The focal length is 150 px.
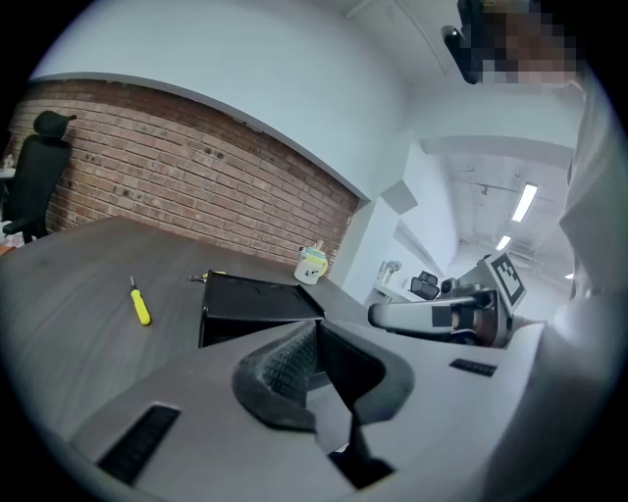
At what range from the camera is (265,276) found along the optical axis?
570 millimetres

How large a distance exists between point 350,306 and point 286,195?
73.8 cm

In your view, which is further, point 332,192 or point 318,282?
point 332,192

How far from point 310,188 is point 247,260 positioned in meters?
0.63

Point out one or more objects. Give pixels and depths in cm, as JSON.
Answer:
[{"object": "box", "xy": [250, 304], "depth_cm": 25.0}]

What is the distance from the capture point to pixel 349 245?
118.4 cm

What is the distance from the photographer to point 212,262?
18.61 inches

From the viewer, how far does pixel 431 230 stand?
77.76 inches

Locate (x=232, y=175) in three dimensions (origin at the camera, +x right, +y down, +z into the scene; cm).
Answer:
(-45.3, -40.3, 70.3)

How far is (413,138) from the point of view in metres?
0.91

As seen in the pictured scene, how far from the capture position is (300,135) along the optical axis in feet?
2.31

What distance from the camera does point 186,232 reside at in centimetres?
65.8

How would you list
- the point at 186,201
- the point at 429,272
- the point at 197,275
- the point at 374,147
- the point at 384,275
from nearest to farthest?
the point at 197,275 → the point at 186,201 → the point at 374,147 → the point at 384,275 → the point at 429,272

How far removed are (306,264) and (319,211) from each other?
527 millimetres

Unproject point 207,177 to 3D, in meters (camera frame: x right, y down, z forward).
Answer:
(-0.567, -0.379, 0.638)

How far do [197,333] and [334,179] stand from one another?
112.8 centimetres

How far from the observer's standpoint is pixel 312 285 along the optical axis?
27.01 inches
